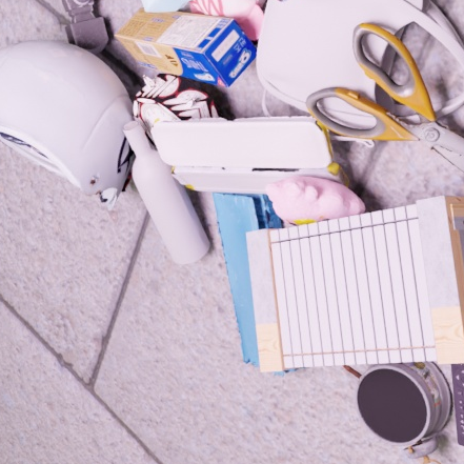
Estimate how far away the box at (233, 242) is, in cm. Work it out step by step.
Endpoints: (227, 193), (258, 364)
True size ≈ 21.1 cm
Apparent size = √((258 − 227)² + (364 − 193)²) = 174 px
Focal length ≈ 970 px
Depth = focal length × true size / apparent size = 970 × 21.1 / 174 = 117.6 cm
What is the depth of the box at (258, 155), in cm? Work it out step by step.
Endpoints: (160, 157), (332, 149)
True size ≈ 19.1 cm
Apparent size = √((332 − 160)² + (157 − 149)²) = 172 px
Depth = focal length × true size / apparent size = 970 × 19.1 / 172 = 107.7 cm
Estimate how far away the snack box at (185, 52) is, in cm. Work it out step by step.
Endpoints: (120, 27), (254, 59)
True size ≈ 15.5 cm
Apparent size = √((254 − 120)² + (59 − 27)²) = 138 px
Depth = focal length × true size / apparent size = 970 × 15.5 / 138 = 108.9 cm
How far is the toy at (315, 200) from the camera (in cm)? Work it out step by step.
Endpoints: (274, 211), (359, 197)
True size ≈ 9.2 cm
Apparent size = √((359 − 274)² + (211 − 197)²) = 86 px
Depth = focal length × true size / apparent size = 970 × 9.2 / 86 = 103.8 cm
